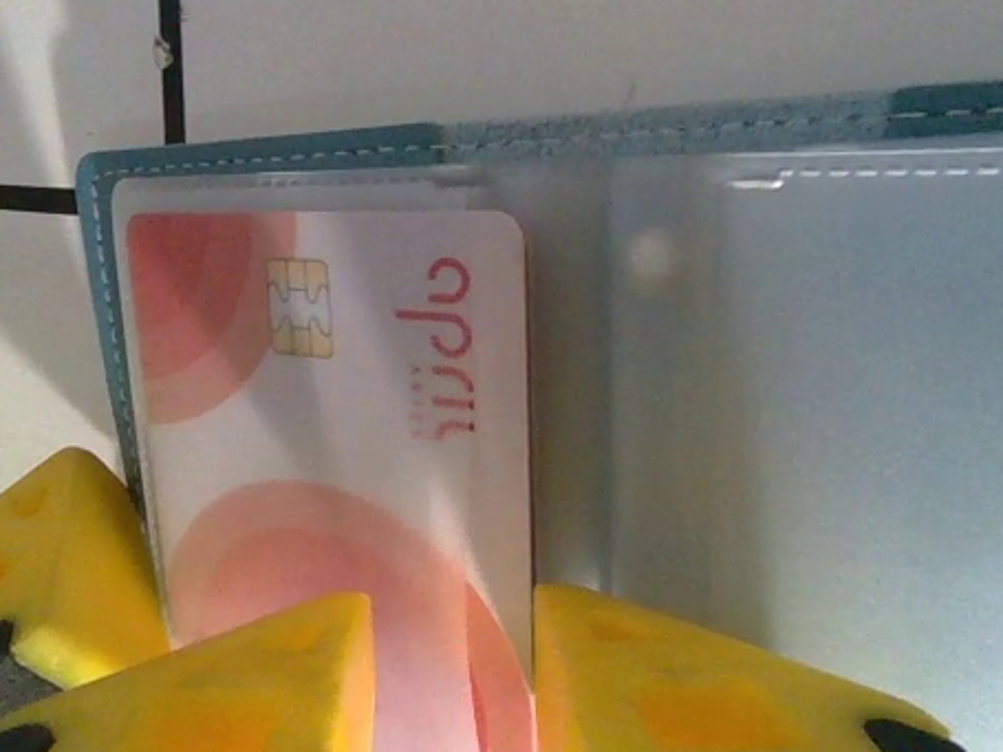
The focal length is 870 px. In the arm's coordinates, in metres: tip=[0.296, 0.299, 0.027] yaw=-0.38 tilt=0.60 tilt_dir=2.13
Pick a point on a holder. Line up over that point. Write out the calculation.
Holder: at (682, 371)
Going straight down, the gripper lands at: (468, 617)
Gap right in the picture ≈ 0.023 m
Gap up in the picture ≈ 0.029 m
Picture right, in the arm's axes = (cos(yaw), sin(yaw)) = (cos(-0.38), sin(-0.38)) = (0.929, -0.371)
Picture up, in the arm's axes = (-sin(yaw), cos(yaw)) = (0.371, 0.929)
Move = gap right · picture right + gap up · picture up = 0.023 · (0.929, -0.371) + 0.029 · (0.371, 0.929) = (0.032, 0.018) m
Target = tip + move = (0.296, 0.299) + (0.032, 0.018) = (0.328, 0.317) m
Distance to move = √(0.032² + 0.018²) = 0.037 m
Lined up already (within 0.02 m)? 0.037 ≥ 0.02, so no
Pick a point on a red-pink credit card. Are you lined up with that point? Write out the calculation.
Red-pink credit card: at (342, 391)
Going straight down, the gripper lands at: (468, 617)
Gap right in the picture ≈ -0.013 m
Gap up in the picture ≈ 0.025 m
Picture right, in the arm's axes = (cos(yaw), sin(yaw)) = (cos(-0.38), sin(-0.38)) = (0.929, -0.371)
Picture up, in the arm's axes = (-sin(yaw), cos(yaw)) = (0.371, 0.929)
Move = gap right · picture right + gap up · picture up = -0.013 · (0.929, -0.371) + 0.025 · (0.371, 0.929) = (-0.003, 0.028) m
Target = tip + move = (0.296, 0.299) + (-0.003, 0.028) = (0.293, 0.327) m
Distance to move = √((-0.003)² + 0.028²) = 0.028 m
Lined up (within 0.02 m)? 0.028 ≥ 0.02, so no
